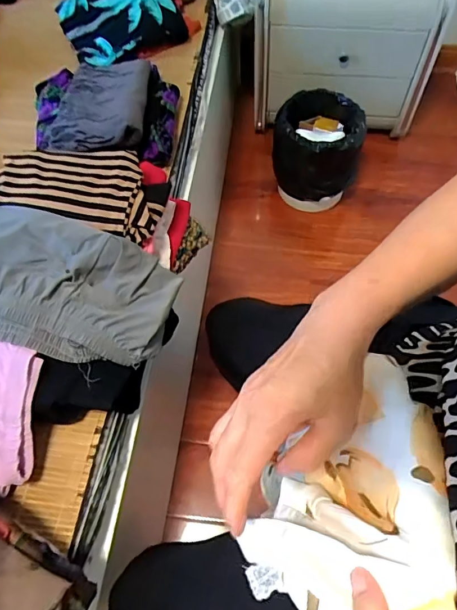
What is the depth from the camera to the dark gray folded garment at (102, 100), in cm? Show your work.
Edge pixels: (44, 133), (143, 133)
Physical size across the view ~ 18.3 cm
Size in pixels = 143 - 44 = 99 px
Focal length ~ 440 px
Distance from the camera = focal length * physical size / size in pixels = 440 * 18.3 / 99 = 81.3 cm
